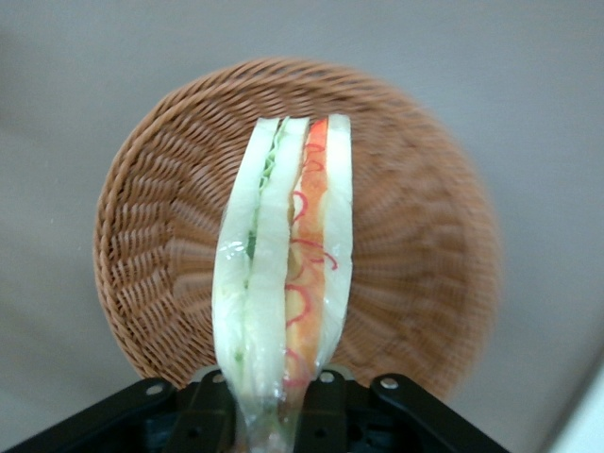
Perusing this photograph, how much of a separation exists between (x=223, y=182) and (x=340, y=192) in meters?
0.172

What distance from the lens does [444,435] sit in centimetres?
9.0

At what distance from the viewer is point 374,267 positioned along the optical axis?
0.293 metres

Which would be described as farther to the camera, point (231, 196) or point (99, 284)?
point (99, 284)

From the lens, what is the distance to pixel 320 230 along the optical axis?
0.138m

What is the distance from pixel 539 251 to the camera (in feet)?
0.929

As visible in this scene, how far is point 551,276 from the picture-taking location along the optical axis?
28.5 cm

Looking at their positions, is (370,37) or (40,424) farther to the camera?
(40,424)

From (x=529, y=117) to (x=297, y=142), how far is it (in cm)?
19.9

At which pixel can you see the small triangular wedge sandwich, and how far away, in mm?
[283, 274], 126 mm

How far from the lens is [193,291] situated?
1.049ft

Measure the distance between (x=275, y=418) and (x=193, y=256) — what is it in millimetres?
229

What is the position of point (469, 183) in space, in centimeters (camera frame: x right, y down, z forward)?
(10.2, -3.0, 22.6)

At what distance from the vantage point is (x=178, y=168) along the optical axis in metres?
0.293

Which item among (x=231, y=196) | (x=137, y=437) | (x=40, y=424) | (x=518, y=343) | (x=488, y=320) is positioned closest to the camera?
(x=137, y=437)

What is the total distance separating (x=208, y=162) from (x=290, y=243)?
0.190m

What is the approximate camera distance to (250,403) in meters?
0.105

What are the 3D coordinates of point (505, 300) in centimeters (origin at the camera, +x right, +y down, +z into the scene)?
(16.2, 5.6, 29.4)
